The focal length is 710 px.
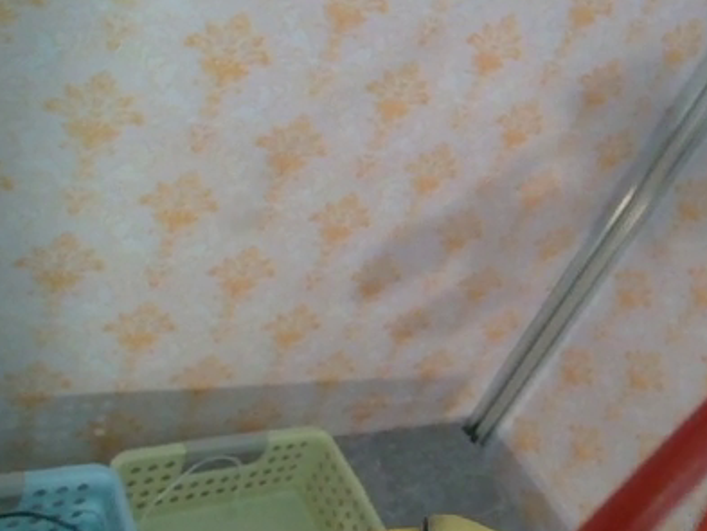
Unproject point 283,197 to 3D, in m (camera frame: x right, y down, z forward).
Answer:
(-0.055, -0.055, 0.585)

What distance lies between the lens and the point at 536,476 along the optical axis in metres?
0.888

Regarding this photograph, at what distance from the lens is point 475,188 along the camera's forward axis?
0.677 m

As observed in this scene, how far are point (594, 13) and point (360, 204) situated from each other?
262 millimetres

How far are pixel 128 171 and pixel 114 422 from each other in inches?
10.22

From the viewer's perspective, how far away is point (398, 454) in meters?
0.832

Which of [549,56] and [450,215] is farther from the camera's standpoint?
[450,215]

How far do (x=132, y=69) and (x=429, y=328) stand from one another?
1.424ft

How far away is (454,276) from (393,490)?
25.1 cm

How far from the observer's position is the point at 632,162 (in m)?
0.761

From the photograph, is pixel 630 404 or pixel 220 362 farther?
pixel 630 404

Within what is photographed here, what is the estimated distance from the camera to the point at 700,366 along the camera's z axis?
0.713 metres

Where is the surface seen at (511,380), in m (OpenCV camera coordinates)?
(0.206, 0.150, 0.899)

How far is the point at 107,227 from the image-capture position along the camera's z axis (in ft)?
1.748

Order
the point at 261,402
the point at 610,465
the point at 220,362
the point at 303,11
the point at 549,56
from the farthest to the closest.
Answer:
the point at 610,465
the point at 261,402
the point at 220,362
the point at 549,56
the point at 303,11

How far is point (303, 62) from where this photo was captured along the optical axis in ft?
1.698

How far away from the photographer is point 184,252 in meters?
0.576
